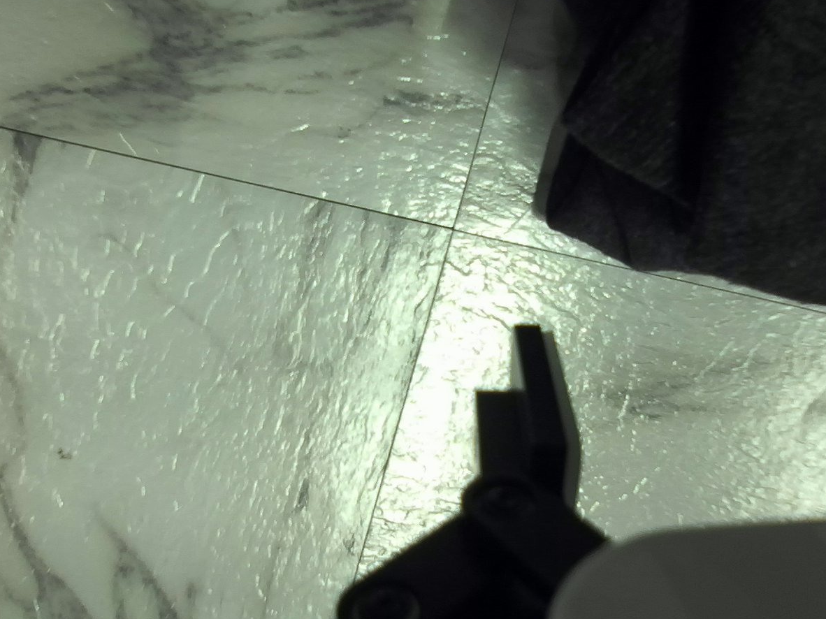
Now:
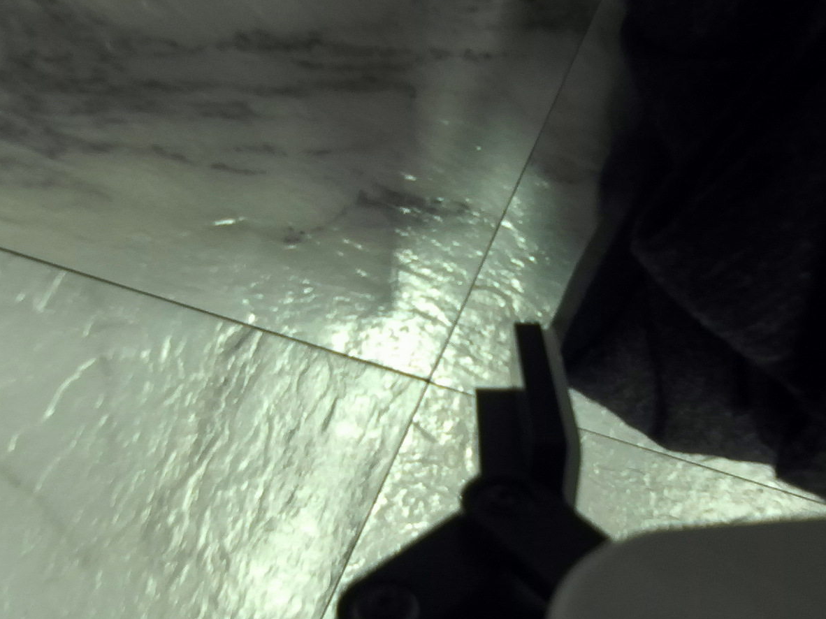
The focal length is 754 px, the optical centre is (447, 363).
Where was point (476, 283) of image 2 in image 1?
[478, 152]
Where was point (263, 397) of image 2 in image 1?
[339, 249]
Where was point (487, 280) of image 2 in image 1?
[485, 149]
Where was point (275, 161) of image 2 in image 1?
[324, 82]
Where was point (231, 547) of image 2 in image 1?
[332, 358]
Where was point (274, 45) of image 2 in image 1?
[313, 3]
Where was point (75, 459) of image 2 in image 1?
[225, 300]
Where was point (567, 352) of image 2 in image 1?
[553, 197]
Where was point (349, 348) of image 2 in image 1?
[392, 209]
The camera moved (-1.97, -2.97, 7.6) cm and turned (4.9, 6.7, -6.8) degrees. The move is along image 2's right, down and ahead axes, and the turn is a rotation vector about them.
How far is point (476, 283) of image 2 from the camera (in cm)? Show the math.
Same point in image 1: (478, 152)
Lens distortion: small
Without the rotation = (478, 152) rotated by (-4.9, -6.7, 6.8) degrees = (411, 220)
Parallax in x = 411 - 476 = -65 px
Pixels from centre = 411 - 447 = -36 px
Depth = (focal length * move right - pixels from centre * move ahead) / parallax = (754 * (-1.97) - (-36) * 7.6) / (-65) = (-1485.38 - (-273.6)) / (-65) = -1211.78 / (-65) = 18.6 cm
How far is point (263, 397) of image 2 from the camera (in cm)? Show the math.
Same point in image 1: (339, 249)
Lens distortion: small
Without the rotation = (339, 249) rotated by (-4.9, -6.7, 6.8) degrees = (260, 295)
Parallax in y = 295 - 397 = -102 px
Pixels from centre = 295 - 363 = -68 px
Depth = (focal length * move down - pixels from centre * move ahead) / parallax = (754 * (-2.97) - (-68) * 7.6) / (-102) = (-2239.38 - (-516.8)) / (-102) = -1722.58 / (-102) = 16.9 cm
